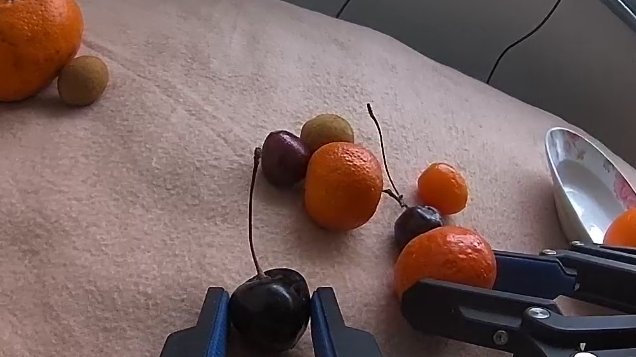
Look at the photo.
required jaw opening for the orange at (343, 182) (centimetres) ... 3
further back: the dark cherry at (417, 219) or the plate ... plate
